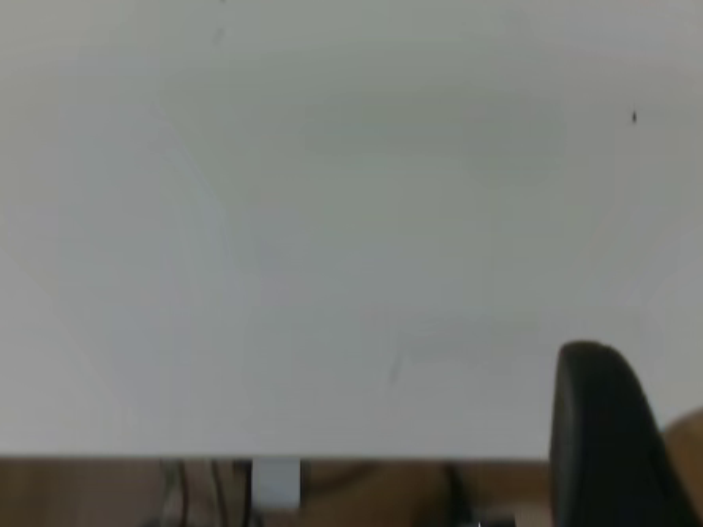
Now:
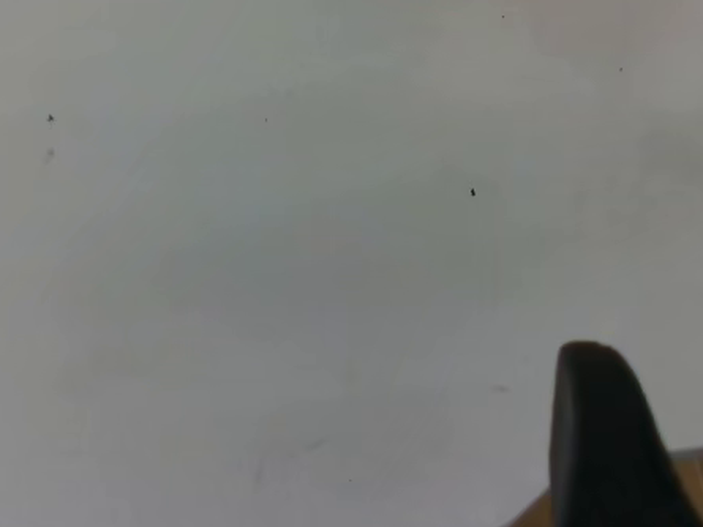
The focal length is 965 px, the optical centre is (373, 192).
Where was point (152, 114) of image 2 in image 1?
[319, 0]
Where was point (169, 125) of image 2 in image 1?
[336, 13]
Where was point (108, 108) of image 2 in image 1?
out of view
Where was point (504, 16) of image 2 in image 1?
out of view
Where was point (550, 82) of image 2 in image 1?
out of view
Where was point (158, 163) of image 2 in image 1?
[322, 52]
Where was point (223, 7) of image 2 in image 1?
out of view
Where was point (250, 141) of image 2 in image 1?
[414, 38]
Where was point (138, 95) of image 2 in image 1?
out of view
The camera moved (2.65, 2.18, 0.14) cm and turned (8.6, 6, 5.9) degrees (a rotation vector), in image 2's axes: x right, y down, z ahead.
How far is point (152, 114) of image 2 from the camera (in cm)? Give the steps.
In image 1: (319, 0)
Lens distortion: small
Corrected for the turn = (319, 0) rotated by (-8.6, -6, -5.9) degrees = (207, 157)
Disparity in x = 207 - 152 = 55 px
Pixels from centre = 207 - 373 = -166 px
Depth = (focal length × move right - pixels from centre × move ahead) / disparity = (965 × 2.65 - (-166) × 0.14) / 55 = (2557.25 - (-23.24)) / 55 = 2580.49 / 55 = 46.9 cm
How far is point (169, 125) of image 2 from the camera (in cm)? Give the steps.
In image 1: (336, 13)
Lens distortion: small
Corrected for the turn = (336, 13) rotated by (-8.6, -6, -5.9) degrees = (225, 169)
Disparity in x = 225 - 169 = 56 px
Pixels from centre = 225 - 373 = -148 px
Depth = (focal length × move right - pixels from centre × move ahead) / disparity = (965 × 2.65 - (-148) × 0.14) / 56 = (2557.25 - (-20.72)) / 56 = 2577.97 / 56 = 46.0 cm
